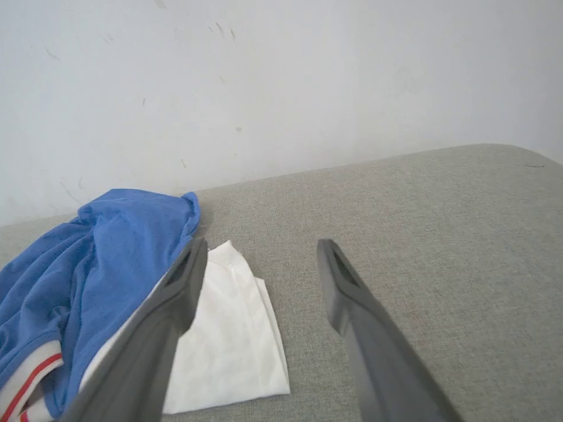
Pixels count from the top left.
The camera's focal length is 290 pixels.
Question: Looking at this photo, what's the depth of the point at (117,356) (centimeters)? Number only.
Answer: 6.1

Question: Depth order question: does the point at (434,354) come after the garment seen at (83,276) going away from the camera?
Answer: nope

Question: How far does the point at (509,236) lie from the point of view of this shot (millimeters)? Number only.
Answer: 276

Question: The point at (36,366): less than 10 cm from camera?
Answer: nope

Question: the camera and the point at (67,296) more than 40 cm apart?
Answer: nope

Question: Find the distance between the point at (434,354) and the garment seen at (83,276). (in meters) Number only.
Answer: 0.306

